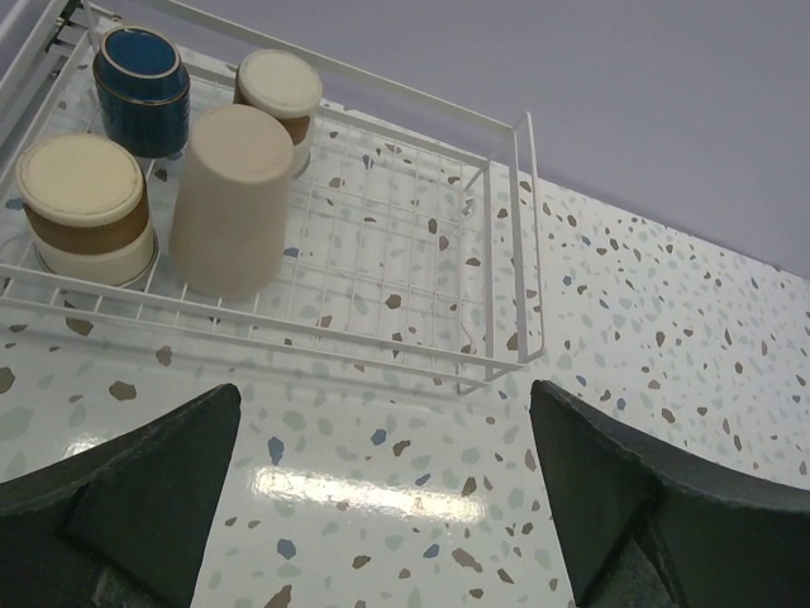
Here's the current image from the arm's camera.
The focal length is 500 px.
[request] tool tip to the beige cup near (229, 227), distance please
(Unit: mm) Digits only.
[reply] 214
[request] State the lateral offset of the dark blue cup near (139, 70) with respect to the gripper tips. (Unit: mm)
[reply] left: 184
[request] How far does the hand have to reach forward to get level with the rack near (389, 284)? (Unit: mm) Digits only.
[reply] 272
